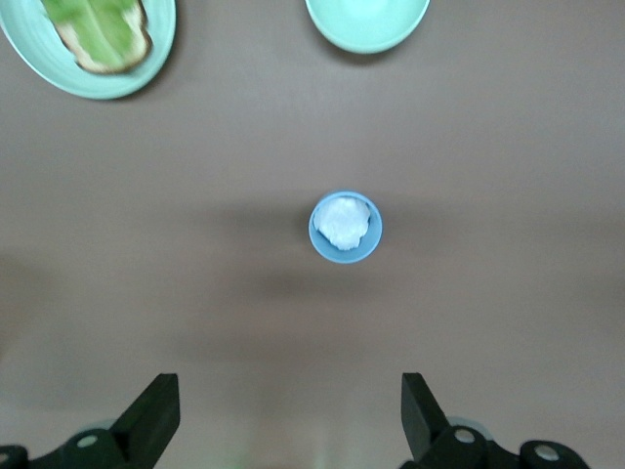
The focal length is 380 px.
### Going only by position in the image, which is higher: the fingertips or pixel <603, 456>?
the fingertips

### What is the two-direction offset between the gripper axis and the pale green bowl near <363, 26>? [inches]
2.6 inches to the right, then 11.2 inches up

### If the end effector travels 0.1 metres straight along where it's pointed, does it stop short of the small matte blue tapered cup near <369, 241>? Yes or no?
yes

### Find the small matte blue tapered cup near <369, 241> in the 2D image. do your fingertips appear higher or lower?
lower

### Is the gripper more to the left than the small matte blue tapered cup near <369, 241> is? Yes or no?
yes

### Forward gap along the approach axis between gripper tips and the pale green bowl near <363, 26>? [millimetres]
299 millimetres

